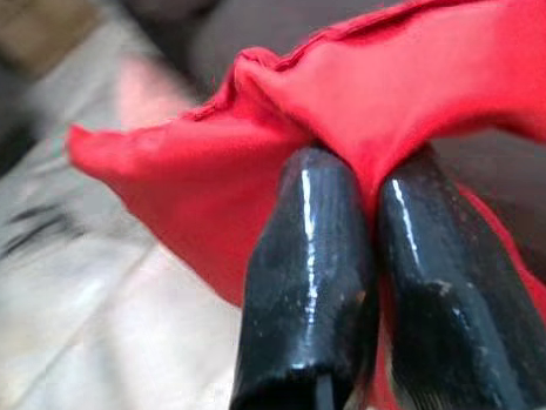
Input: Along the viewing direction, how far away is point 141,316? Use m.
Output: 0.860 m
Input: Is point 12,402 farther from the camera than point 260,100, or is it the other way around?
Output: point 12,402
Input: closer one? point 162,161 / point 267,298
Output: point 267,298
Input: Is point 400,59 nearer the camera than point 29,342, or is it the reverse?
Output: point 400,59
